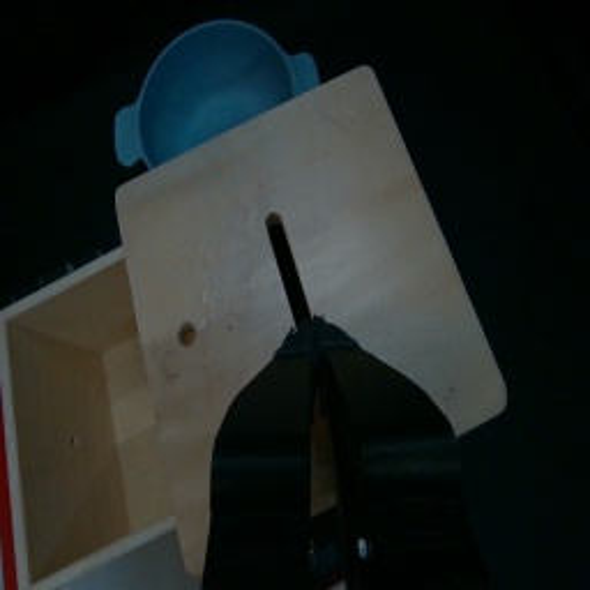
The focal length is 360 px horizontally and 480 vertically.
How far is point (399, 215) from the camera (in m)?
0.17
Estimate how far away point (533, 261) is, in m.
0.27
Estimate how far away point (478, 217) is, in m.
0.28
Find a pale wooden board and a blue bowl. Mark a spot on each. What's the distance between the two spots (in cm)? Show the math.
Pale wooden board: pixel (374, 256), depth ≈ 17.0 cm
Blue bowl: pixel (215, 77), depth ≈ 30.1 cm
Difference across the image ≈ 16.1 cm
Depth difference = 30.1 − 17.0 = 13.1 cm
Distance = √(difference across the image² + depth difference²) = √(16.1² + 13.1²) = 20.8 cm
